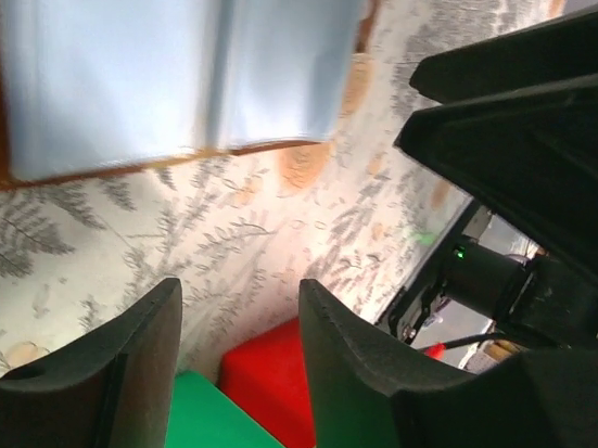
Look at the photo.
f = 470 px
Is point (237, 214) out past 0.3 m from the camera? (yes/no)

No.

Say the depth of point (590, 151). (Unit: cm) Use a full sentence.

Looking through the camera, point (590, 151) is about 13.2 cm away.

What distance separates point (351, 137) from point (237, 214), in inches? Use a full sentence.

The distance of point (351, 137) from point (237, 214) is about 3.5 in.

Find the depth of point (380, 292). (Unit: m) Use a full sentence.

The camera sees point (380, 292) at a depth of 0.399 m.

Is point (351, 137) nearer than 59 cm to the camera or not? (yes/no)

Yes.

